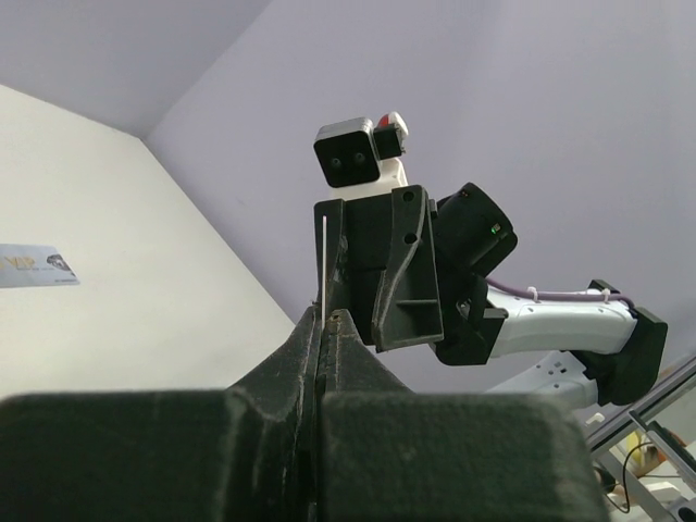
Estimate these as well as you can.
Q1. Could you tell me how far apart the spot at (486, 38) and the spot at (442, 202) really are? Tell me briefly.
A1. roughly 22.5in

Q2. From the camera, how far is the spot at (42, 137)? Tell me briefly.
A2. The camera is 23.4in from the spot at (42, 137).

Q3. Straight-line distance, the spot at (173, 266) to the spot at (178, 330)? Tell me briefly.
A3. Best guess: 5.4in.

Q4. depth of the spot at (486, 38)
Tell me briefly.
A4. 30.7in.

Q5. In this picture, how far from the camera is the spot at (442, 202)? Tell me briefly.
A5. Somewhere near 14.8in.

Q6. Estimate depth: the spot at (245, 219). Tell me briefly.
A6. Its depth is about 34.8in.

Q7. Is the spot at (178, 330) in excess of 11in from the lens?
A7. Yes.

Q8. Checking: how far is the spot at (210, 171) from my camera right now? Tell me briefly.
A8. Estimated at 35.4in.

